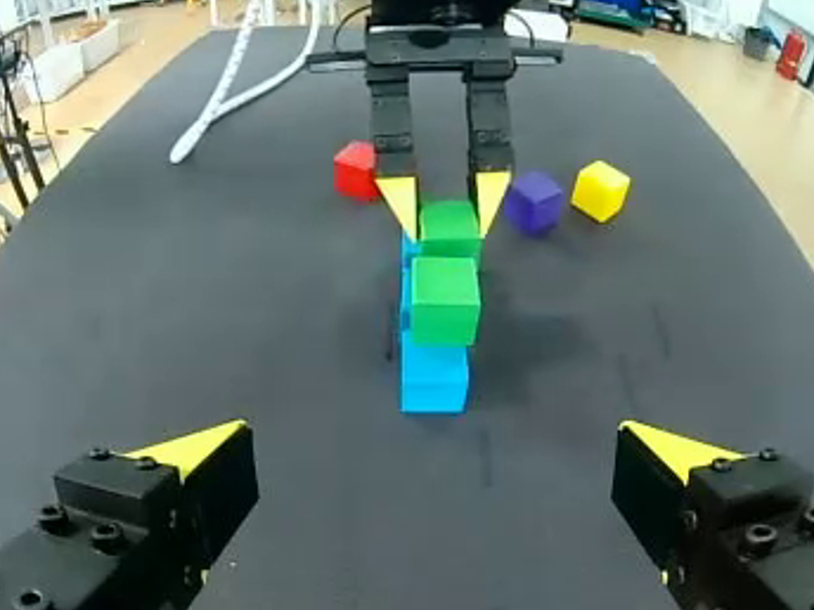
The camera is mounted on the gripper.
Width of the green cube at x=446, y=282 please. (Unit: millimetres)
I'd put it at 28 millimetres.
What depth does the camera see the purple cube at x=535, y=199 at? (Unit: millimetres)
That's 329 millimetres.
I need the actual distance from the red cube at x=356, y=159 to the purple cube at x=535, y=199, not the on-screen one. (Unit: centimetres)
approx 12.9 centimetres
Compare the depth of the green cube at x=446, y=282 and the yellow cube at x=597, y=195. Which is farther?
The yellow cube sits farther back.
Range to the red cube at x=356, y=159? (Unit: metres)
It's 0.346 metres away.
